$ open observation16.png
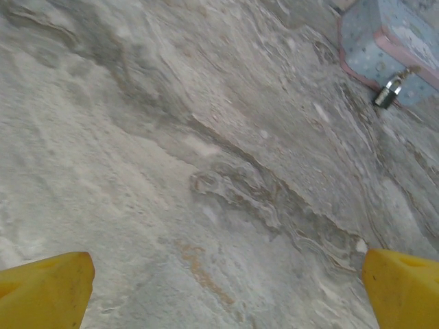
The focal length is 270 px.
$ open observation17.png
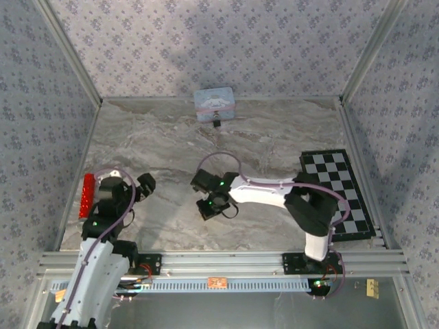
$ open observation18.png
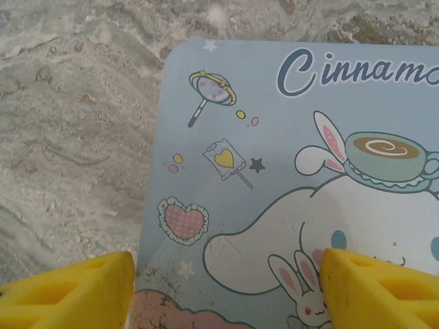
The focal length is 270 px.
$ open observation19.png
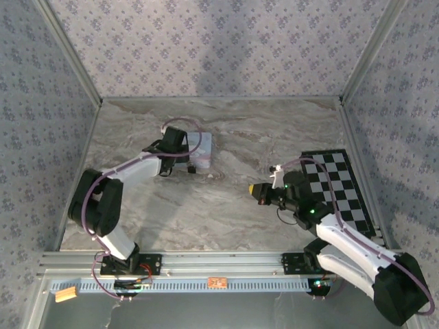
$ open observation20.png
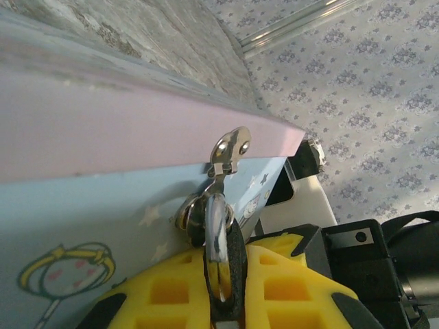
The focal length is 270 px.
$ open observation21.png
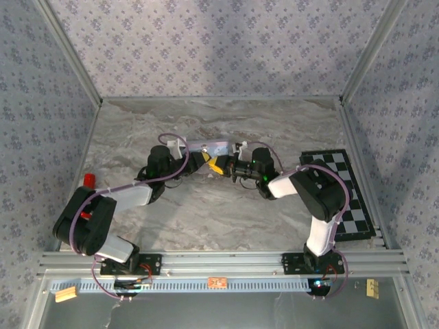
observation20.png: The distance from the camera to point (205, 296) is 6 cm.
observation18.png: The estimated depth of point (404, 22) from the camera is 20 cm.
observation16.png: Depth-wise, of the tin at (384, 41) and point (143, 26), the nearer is point (143, 26).
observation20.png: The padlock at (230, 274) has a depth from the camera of 7 cm.
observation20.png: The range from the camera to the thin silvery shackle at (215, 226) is 7 cm.
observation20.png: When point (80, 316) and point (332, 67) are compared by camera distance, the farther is point (332, 67).
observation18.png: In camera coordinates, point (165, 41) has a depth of 21 cm.
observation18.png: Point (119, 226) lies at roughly 17 cm from the camera.
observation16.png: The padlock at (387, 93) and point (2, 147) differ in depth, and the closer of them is point (2, 147).
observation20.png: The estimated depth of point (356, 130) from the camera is 67 cm.
